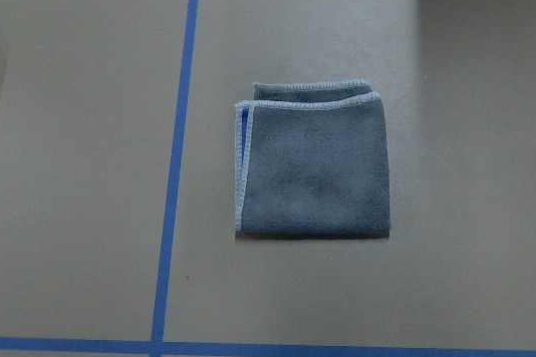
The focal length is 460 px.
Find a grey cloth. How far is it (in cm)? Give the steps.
Pixel: (310, 142)
Endpoints: (237, 158), (386, 158)
Span in the image = 386 − 237 = 149 px
Real span ≈ 12.6 cm
Depth = focal length × real span ÷ span in the image = 460 × 12.6 ÷ 149 = 38.9 cm
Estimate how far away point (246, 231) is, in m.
0.38
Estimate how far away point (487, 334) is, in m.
0.34
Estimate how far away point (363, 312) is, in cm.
35.9
